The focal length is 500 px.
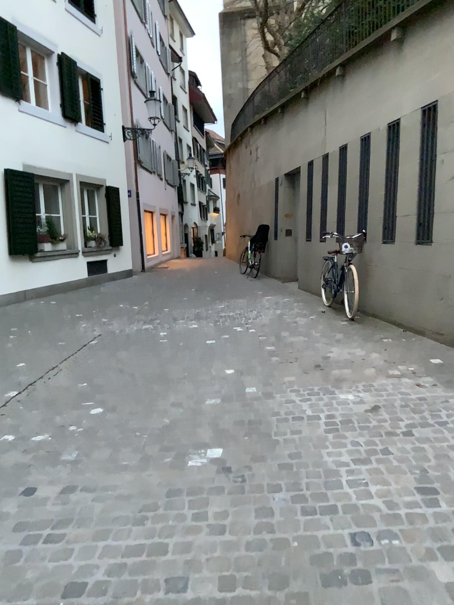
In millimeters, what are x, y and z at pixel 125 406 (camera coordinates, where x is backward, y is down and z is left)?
(-3711, 817, 743)

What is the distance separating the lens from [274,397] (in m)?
3.70

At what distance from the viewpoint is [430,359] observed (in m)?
4.21

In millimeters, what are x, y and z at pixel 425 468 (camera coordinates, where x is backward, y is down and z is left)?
(-2512, 860, -998)

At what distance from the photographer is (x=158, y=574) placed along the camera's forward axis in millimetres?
1902

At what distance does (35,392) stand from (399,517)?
307 cm

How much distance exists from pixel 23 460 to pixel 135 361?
205cm

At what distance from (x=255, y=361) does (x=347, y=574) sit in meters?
2.84

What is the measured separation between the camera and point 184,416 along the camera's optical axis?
3453mm

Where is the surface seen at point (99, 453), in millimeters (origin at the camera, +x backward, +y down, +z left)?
(-2941, 924, 741)

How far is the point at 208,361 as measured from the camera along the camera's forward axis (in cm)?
476

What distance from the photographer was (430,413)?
10.4 ft

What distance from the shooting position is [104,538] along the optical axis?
2.13 metres

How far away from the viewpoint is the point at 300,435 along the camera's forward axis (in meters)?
3.02

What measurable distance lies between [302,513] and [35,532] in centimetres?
118

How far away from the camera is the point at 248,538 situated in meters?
2.06

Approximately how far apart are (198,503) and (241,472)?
0.34 meters
